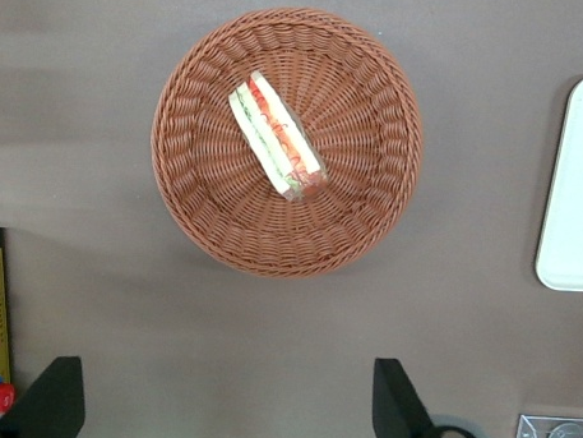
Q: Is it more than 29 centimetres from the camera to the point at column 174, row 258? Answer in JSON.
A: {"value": true}
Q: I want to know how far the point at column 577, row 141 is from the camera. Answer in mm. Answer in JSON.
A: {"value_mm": 595}
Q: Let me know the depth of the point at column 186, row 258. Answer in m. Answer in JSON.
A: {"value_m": 0.624}
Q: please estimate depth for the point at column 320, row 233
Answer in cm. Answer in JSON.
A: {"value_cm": 59.9}
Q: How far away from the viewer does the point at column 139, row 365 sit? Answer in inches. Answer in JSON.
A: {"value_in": 26.1}
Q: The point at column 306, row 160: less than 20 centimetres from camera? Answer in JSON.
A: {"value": false}
